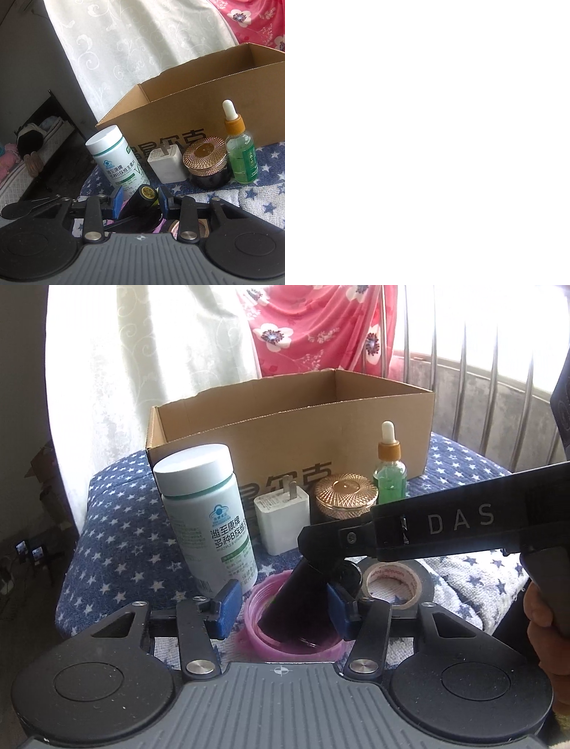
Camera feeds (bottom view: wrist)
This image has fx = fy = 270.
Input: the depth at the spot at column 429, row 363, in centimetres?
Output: 95.2
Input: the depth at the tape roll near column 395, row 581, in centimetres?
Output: 20.0
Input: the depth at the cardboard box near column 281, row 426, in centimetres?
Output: 21.4
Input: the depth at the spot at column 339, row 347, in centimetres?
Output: 117.8
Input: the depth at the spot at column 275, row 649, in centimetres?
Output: 15.2
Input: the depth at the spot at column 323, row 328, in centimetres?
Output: 115.9
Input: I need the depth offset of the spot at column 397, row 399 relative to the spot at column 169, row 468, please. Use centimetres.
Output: 9.3
